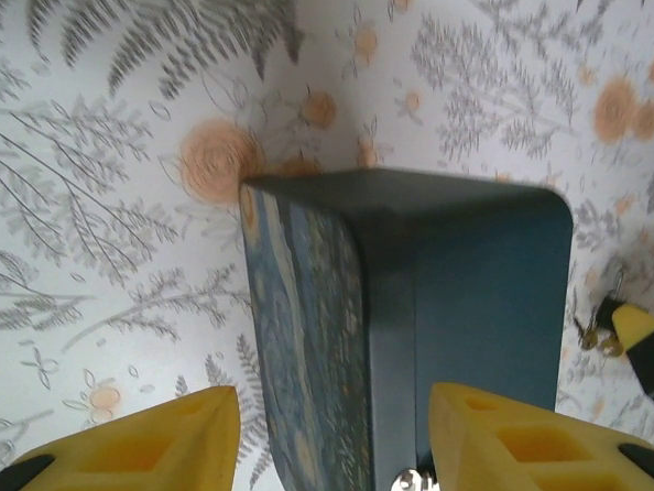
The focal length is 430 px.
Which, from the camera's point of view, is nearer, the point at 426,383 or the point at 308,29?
the point at 426,383

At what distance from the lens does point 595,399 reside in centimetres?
39.3

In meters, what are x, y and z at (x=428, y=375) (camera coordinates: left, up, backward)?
(-0.029, -0.037, -0.122)

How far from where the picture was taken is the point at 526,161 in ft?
0.95

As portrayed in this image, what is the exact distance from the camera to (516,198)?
13.2cm

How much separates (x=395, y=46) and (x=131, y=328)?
0.20 meters

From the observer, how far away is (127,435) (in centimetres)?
6.9

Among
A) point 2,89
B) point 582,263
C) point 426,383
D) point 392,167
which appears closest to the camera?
point 426,383

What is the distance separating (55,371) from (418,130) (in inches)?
8.90

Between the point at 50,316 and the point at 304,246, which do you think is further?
the point at 50,316

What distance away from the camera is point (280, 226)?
0.16 metres

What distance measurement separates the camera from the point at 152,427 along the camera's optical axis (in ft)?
0.23

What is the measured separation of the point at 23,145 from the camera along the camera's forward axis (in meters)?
0.17

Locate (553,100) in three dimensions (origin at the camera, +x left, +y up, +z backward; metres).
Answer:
(-0.153, 0.098, -0.288)

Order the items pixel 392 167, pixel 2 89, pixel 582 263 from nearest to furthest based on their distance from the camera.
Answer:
1. pixel 2 89
2. pixel 392 167
3. pixel 582 263

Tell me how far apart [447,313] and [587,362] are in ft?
1.09

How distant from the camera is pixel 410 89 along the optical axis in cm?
24.2

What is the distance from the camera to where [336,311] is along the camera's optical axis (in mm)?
122

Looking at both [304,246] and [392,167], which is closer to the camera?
[304,246]

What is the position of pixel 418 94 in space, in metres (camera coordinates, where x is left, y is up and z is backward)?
(-0.053, 0.086, -0.245)

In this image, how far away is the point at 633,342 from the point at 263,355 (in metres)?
0.28

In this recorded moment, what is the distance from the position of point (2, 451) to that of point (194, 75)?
19.5 cm

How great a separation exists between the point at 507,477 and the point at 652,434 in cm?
53.8
